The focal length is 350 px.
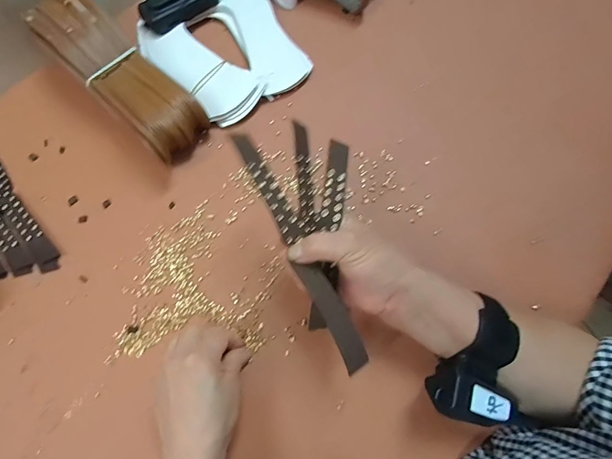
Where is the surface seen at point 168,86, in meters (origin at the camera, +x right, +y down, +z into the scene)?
(-0.155, -0.161, 0.391)

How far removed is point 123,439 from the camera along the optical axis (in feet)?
1.072

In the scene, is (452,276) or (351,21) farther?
(351,21)

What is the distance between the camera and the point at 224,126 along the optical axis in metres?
0.440

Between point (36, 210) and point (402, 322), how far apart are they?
41.1cm

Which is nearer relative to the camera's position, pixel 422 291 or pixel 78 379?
pixel 422 291

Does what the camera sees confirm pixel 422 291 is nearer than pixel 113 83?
Yes

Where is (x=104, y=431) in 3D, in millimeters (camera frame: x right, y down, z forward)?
(-190, 191, 326)

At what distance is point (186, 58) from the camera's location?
0.458 metres

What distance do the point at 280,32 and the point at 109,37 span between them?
0.213 m

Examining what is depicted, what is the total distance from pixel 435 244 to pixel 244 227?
211 millimetres

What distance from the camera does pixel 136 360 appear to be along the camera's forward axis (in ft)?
1.136

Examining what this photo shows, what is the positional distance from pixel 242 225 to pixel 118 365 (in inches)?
7.41

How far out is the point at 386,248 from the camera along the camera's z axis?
0.965 ft

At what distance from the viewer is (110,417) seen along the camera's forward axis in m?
0.330

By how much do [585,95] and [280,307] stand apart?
931mm

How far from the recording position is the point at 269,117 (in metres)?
0.450

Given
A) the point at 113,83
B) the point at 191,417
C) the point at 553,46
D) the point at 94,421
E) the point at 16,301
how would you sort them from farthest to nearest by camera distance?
the point at 553,46, the point at 113,83, the point at 16,301, the point at 94,421, the point at 191,417

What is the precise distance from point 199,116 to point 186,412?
0.995 ft

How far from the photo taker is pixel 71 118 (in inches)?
17.18

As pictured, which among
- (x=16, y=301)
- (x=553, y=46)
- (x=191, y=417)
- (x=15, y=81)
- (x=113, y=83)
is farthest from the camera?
(x=553, y=46)

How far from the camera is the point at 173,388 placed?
0.281m

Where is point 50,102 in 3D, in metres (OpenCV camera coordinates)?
(-0.328, -0.164, 0.440)
